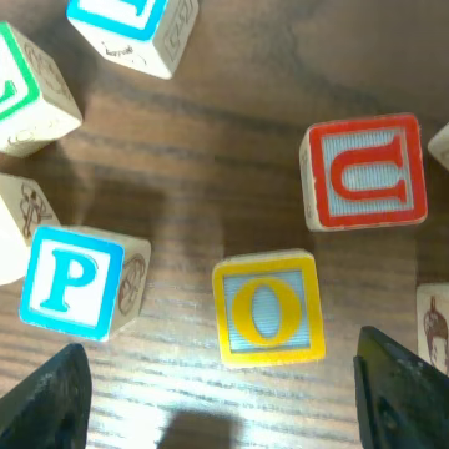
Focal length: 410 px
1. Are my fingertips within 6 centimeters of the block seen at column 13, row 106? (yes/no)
no
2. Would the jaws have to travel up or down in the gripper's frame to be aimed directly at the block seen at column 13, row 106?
up
